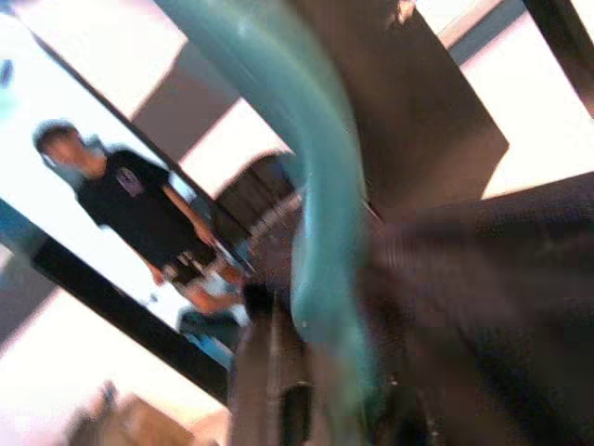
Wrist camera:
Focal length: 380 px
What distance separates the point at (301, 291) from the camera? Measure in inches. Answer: 2.7 in
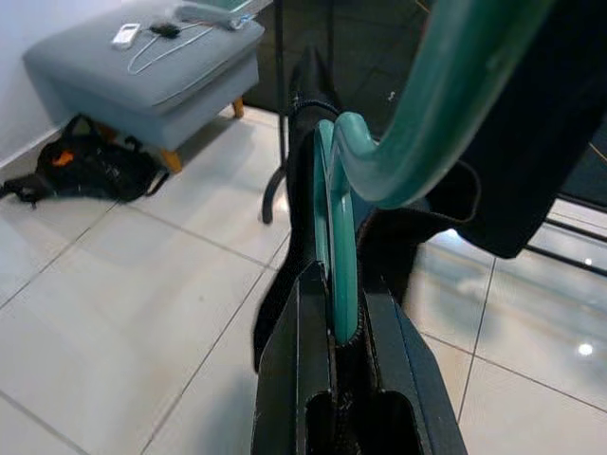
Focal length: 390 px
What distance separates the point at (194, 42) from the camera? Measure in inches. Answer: 40.5 in
